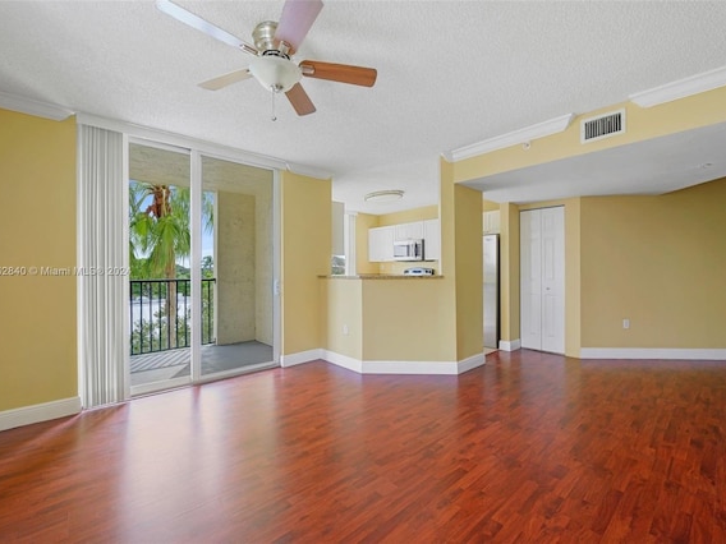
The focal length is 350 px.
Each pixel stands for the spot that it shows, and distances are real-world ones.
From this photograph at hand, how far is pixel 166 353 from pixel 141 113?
107 inches

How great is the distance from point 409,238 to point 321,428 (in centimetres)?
507

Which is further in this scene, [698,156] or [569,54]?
[698,156]

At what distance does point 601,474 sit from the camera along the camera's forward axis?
2.08m

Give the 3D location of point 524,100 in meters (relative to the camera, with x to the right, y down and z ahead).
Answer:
(1.32, -1.40, 2.81)

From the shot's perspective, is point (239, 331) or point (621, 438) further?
point (239, 331)

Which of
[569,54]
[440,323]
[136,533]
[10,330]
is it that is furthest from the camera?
[440,323]

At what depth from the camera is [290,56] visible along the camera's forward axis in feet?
6.72

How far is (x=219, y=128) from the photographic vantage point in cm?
350

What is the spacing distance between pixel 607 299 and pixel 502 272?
1.45 metres

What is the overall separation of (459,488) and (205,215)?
3.66 meters

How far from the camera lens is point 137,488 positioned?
82.2 inches

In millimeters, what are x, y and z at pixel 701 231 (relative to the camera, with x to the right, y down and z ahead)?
(4600, -546, 4587)

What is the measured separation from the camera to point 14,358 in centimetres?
294

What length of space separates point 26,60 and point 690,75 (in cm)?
453

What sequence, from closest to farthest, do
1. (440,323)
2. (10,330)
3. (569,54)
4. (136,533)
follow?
1. (136,533)
2. (569,54)
3. (10,330)
4. (440,323)

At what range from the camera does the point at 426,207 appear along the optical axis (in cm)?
741

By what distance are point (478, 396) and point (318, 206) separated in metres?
3.21

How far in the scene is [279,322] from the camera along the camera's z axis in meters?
4.60

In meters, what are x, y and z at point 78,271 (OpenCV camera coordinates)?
(-2.55, 0.00, 3.27)

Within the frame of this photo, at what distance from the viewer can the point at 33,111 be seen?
117 inches

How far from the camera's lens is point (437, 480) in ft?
6.79

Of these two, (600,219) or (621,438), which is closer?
(621,438)
